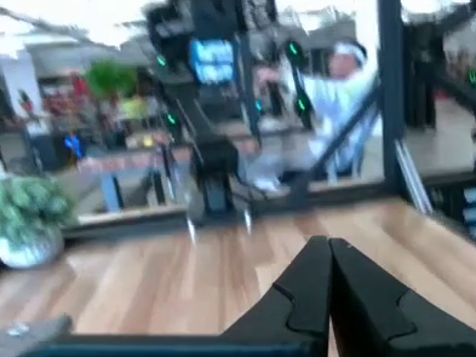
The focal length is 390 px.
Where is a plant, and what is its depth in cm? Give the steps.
Location: (22, 211)
Edge pixels: (2, 179), (33, 241)
Size in the image = sqrt((33 - 2)**2 + (241 - 179)**2) = 69 px
Actual size ~ 11.4 cm
Depth = focal length * actual size / size in the image = 390 * 11.4 / 69 = 64.4 cm
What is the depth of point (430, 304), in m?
0.069
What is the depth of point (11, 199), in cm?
60.3
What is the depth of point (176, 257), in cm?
63.6
